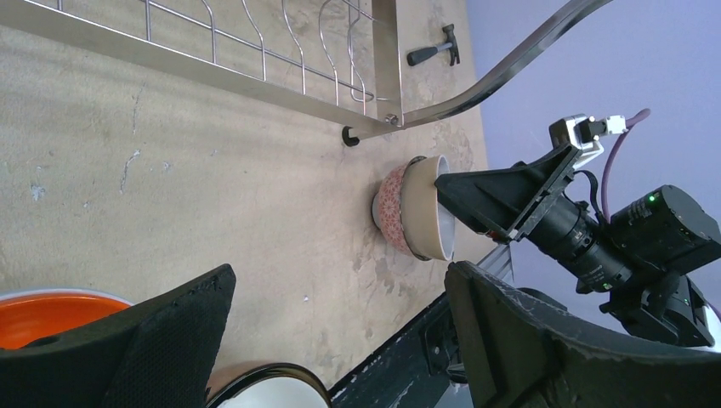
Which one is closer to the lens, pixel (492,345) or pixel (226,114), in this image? Pixel (492,345).
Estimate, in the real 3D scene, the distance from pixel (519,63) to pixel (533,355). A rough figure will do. ~27cm.
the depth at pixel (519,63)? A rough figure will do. ~29cm.
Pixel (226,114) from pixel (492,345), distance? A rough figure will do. ~26cm.
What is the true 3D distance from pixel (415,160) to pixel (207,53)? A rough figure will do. ~22cm.
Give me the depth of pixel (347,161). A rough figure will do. ~40cm.
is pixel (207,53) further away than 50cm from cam No.
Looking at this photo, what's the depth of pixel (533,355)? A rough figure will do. ~8cm.
